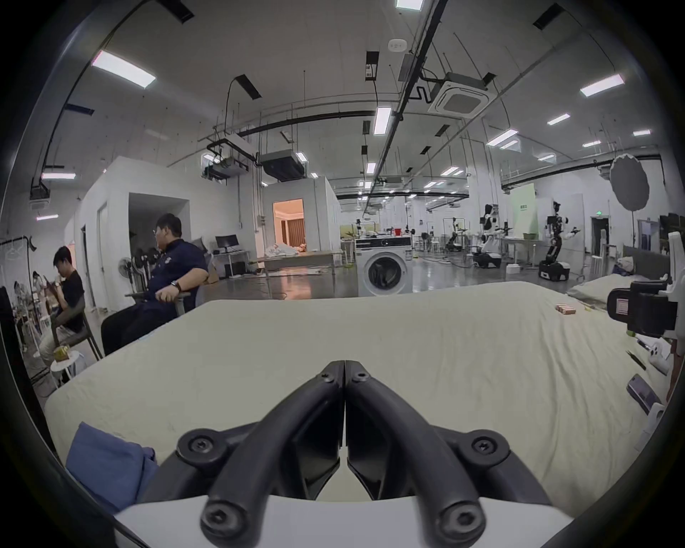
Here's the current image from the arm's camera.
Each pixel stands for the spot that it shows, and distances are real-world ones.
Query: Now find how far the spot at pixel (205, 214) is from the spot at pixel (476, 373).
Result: Close to 637.6 cm.
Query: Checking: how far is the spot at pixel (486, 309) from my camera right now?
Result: About 66.3 cm from the camera.
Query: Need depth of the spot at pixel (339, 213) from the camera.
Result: I'd say 784.5 cm.
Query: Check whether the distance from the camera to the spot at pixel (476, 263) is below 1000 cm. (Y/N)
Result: Y
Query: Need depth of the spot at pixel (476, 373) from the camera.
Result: Looks like 34.8 cm.
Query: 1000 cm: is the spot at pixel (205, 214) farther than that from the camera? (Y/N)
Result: N
